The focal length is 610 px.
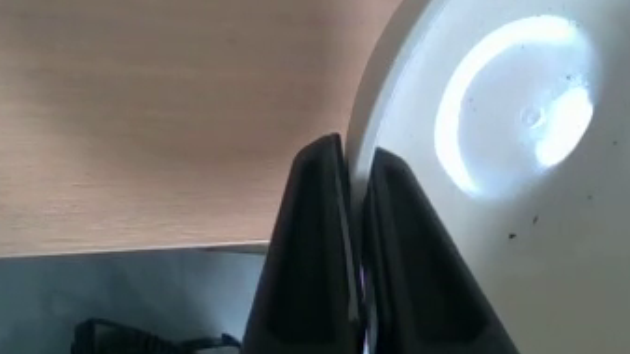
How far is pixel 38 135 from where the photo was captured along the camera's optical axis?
0.18 meters

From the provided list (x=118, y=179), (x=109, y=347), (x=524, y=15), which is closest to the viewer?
(x=524, y=15)

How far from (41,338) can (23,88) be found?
79.7 centimetres

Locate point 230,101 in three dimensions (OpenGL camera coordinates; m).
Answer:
(-0.030, 0.027, -0.216)

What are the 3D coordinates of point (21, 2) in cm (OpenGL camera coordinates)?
(-8.9, 5.3, -18.4)

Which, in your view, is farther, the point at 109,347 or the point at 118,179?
the point at 109,347

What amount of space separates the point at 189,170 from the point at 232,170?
0.052 feet

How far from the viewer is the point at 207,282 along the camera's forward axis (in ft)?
3.22

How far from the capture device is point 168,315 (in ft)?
3.13

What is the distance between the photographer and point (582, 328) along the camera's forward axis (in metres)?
0.16

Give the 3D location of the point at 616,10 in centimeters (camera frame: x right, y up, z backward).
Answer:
(7.4, 4.1, -15.1)

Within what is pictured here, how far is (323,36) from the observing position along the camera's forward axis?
0.786 feet

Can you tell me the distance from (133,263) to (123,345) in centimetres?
12.4

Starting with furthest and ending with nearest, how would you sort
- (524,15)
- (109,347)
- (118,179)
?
(109,347) > (118,179) > (524,15)

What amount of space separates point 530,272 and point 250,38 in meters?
0.13

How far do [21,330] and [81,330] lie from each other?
81 mm

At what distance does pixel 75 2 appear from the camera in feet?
0.63

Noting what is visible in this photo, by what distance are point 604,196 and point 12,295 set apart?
0.87 m

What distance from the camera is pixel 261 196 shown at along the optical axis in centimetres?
22.0

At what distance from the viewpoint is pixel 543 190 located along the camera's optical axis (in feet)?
0.55

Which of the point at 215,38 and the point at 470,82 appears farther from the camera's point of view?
the point at 215,38

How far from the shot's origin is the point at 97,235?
18.8 centimetres
